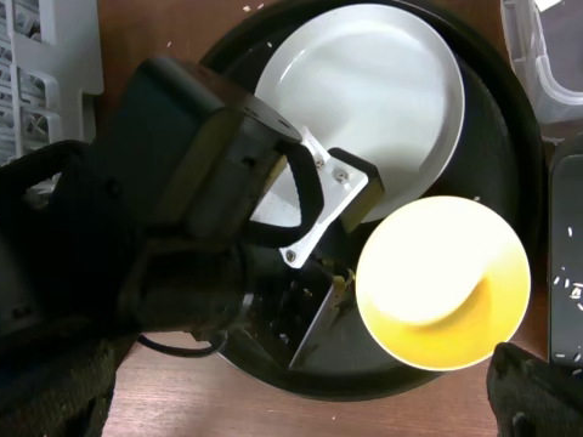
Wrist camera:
Q1. quick check: the spot at (247, 147) or the spot at (208, 260) closer to cam?
A1. The spot at (247, 147).

Q2. The spot at (153, 103) — depth? Roughly is fine.
A2. 13 centimetres.

Q3. Is the spot at (581, 312) in excess of 50 centimetres from the lens? Yes or no?
A3. No.

